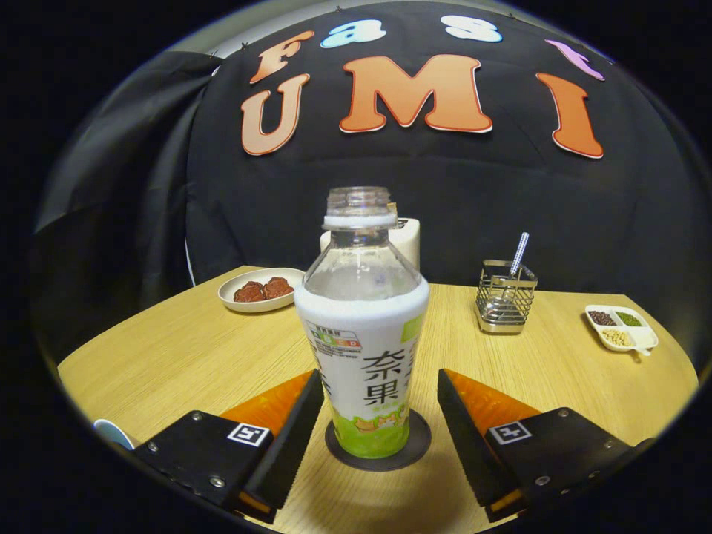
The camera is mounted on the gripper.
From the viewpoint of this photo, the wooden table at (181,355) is 292 millimetres away.
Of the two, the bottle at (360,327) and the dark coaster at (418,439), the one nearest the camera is the bottle.
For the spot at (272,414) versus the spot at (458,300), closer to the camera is the spot at (272,414).
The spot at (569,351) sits 213 millimetres from the camera.
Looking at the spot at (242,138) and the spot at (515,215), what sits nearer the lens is the spot at (515,215).
